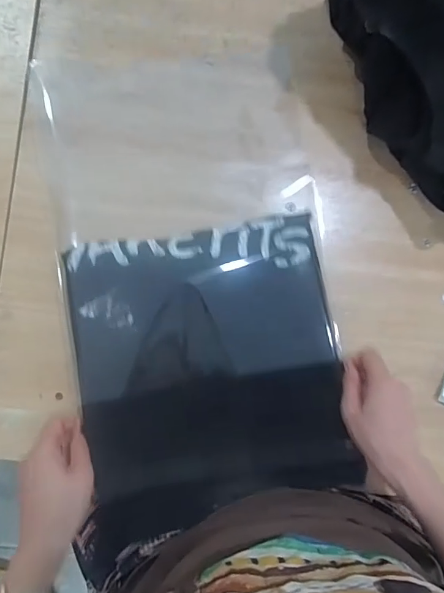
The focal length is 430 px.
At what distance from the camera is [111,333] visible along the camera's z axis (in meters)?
0.446

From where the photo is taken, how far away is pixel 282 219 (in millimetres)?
477

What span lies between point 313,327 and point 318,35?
13.51 inches

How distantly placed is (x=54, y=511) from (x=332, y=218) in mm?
410

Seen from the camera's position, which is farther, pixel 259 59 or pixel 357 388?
pixel 259 59

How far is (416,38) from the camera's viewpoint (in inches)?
15.67

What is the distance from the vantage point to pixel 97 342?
0.443 metres

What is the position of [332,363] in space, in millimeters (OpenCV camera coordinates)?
(117, 72, 467)

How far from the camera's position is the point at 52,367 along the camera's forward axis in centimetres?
45.5

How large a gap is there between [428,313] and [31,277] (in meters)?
0.451

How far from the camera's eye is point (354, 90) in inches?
19.94

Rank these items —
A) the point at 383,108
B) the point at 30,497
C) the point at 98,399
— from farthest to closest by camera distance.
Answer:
the point at 383,108, the point at 98,399, the point at 30,497

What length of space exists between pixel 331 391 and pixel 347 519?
121 mm

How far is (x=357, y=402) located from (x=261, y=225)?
0.207 meters

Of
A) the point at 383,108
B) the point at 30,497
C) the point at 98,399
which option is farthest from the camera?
the point at 383,108

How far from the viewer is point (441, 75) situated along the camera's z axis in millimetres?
403

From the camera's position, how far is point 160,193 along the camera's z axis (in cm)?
48.4

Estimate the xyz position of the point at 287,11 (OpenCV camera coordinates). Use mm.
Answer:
(76, -336, 512)

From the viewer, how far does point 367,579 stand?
0.256 metres

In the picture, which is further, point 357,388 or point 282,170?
point 282,170

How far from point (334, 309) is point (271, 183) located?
0.162 meters

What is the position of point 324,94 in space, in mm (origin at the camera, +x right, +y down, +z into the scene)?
(118, -236, 509)
